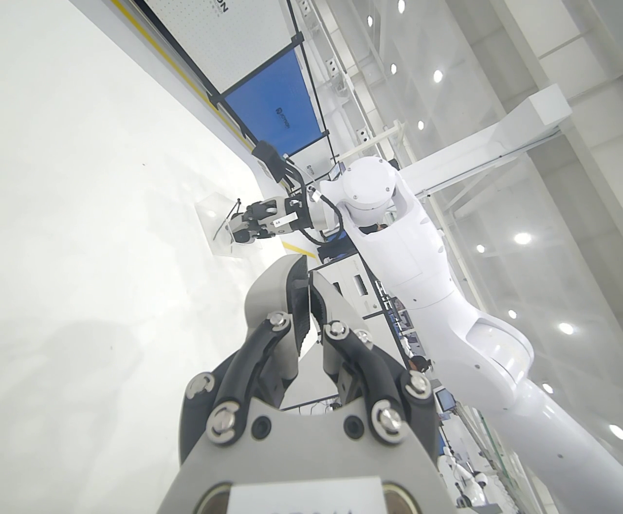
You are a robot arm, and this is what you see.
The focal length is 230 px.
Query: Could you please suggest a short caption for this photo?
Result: Wrist view in a robotics workspace
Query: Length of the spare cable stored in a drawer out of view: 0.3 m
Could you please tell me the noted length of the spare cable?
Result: 0.3 m
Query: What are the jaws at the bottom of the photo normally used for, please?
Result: Grasping and holding objects
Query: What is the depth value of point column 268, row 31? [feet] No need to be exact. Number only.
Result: 5
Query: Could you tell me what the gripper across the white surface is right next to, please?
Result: A small clear, see-through object
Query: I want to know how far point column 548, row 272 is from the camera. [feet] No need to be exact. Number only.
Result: 10
